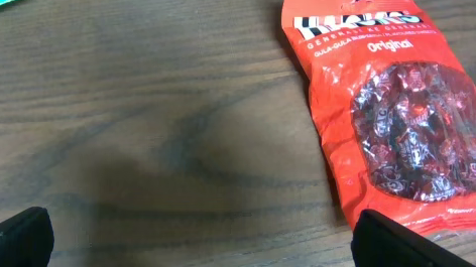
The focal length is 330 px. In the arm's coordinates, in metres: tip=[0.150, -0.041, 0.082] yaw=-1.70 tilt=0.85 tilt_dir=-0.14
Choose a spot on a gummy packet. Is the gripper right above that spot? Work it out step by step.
Gummy packet: pixel (421, 161)
Spot straight below the gripper: (195, 235)
Gap right in the picture: about 0.119 m
Gap up in the picture: about 0.037 m
Picture right, in the arm's axes = (cos(yaw), sin(yaw)) = (cos(-1.70), sin(-1.70)) = (-0.129, -0.992)
Picture up, in the arm's axes = (-sin(yaw), cos(yaw)) = (0.992, -0.129)
Move = gap right * picture right + gap up * picture up = 0.119 * (-0.129, -0.992) + 0.037 * (0.992, -0.129) = (0.021, -0.123) m
Goal = tip + move = (0.150, -0.041) + (0.021, -0.123) = (0.171, -0.164) m
Distance to move = sqrt(0.021^2 + (-0.123)^2) = 0.125 m
Lined up (within 0.02 m)? 0.125 >= 0.02, so no
